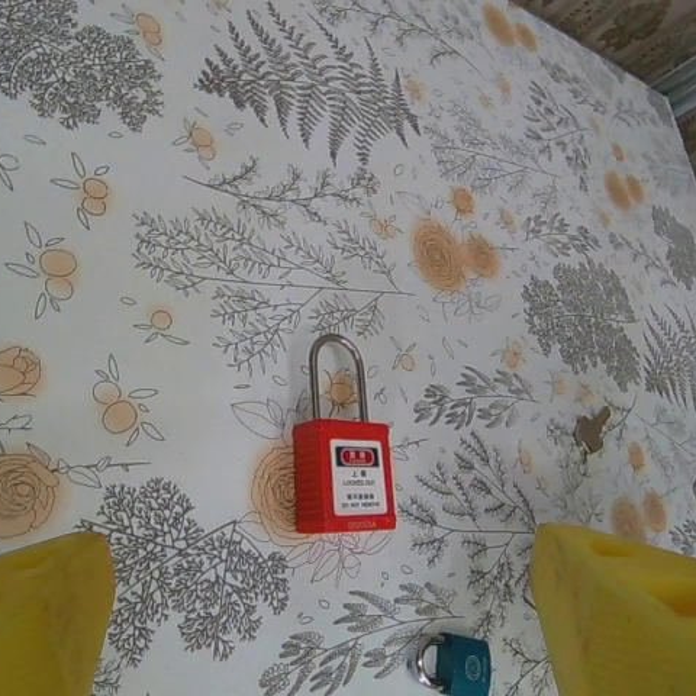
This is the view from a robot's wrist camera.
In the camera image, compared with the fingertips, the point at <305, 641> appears lower.
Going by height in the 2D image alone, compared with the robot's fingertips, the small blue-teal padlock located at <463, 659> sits lower.
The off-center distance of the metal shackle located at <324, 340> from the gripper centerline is 0.2in to the right.
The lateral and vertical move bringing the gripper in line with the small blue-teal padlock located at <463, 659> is 2.6in to the right and 6.3in down.
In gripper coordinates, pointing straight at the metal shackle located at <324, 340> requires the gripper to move down.
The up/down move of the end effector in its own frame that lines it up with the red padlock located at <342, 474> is 2.9in down.
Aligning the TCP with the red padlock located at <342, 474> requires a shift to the right.
